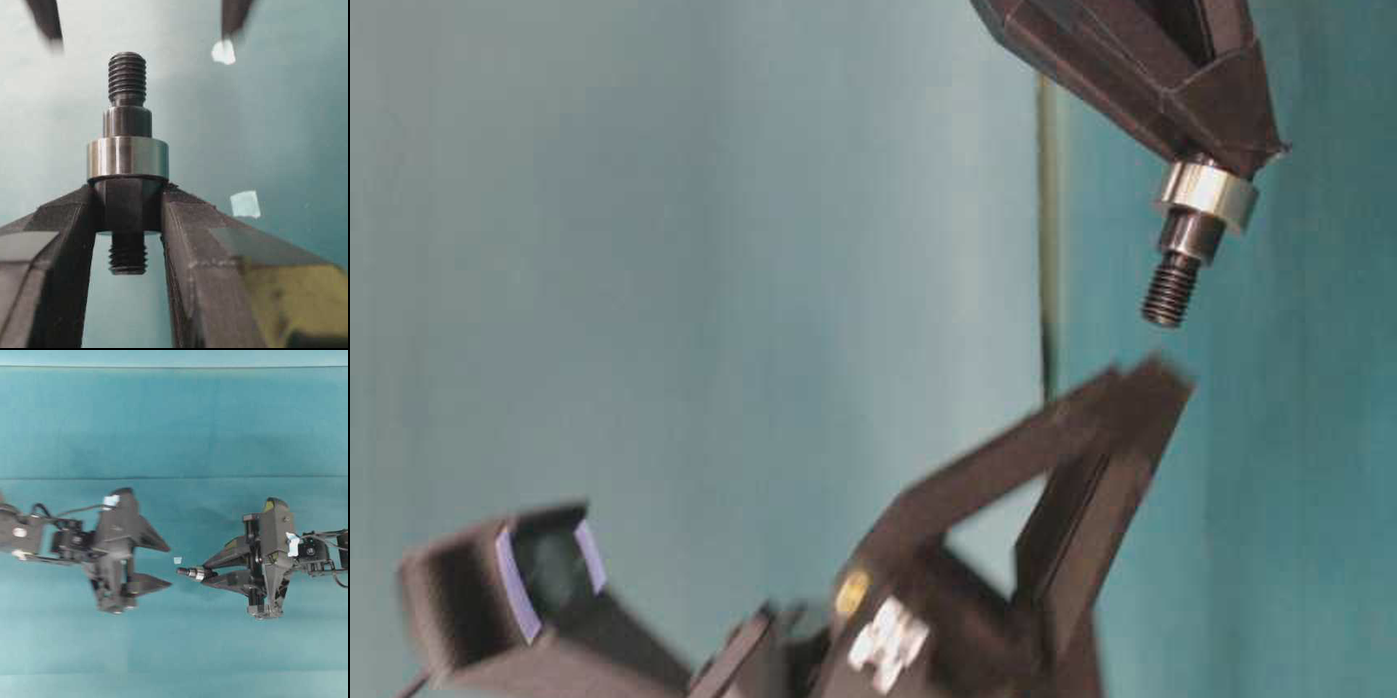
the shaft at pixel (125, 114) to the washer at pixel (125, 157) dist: 1.3 cm
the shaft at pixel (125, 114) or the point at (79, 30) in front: the shaft at pixel (125, 114)
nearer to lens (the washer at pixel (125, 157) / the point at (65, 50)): the washer at pixel (125, 157)
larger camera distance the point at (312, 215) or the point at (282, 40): the point at (282, 40)
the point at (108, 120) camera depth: 15.6 cm
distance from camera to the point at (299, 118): 26.4 cm
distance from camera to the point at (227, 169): 25.5 cm
